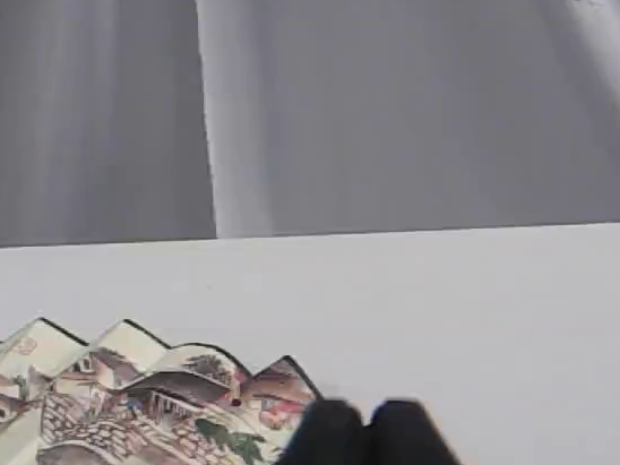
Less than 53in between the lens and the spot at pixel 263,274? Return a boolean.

True

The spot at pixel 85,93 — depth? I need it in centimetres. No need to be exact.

About 137cm from the camera.

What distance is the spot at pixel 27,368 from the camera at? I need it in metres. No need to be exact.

About 0.56m.

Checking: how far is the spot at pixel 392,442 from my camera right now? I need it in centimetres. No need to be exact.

10cm.

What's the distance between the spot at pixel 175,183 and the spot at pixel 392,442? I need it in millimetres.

About 1334mm.

